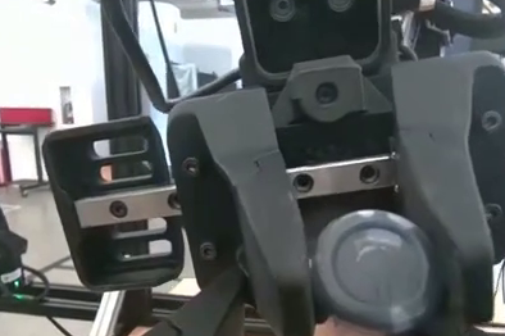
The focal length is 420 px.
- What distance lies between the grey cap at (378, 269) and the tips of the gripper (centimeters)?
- 3.5 cm
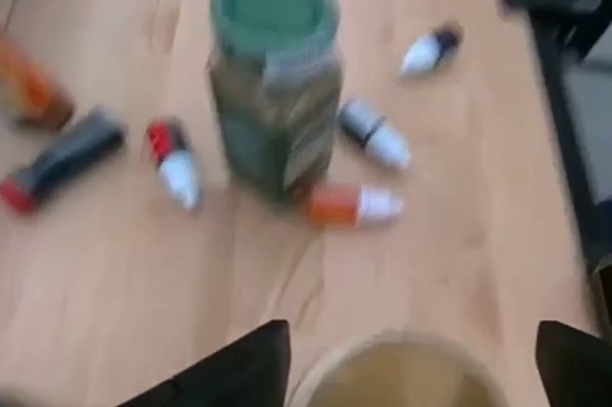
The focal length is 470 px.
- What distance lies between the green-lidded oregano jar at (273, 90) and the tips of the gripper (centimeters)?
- 11.4 cm
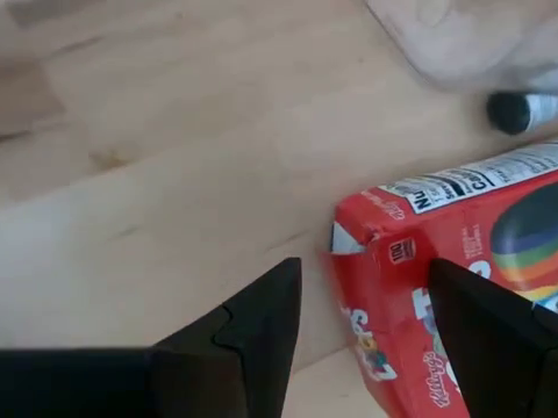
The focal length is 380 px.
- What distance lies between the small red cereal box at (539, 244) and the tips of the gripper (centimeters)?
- 5.5 cm
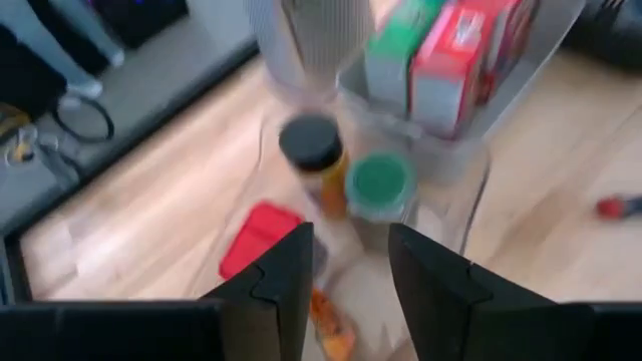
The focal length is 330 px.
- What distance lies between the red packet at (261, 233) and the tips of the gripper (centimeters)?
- 14.4 cm
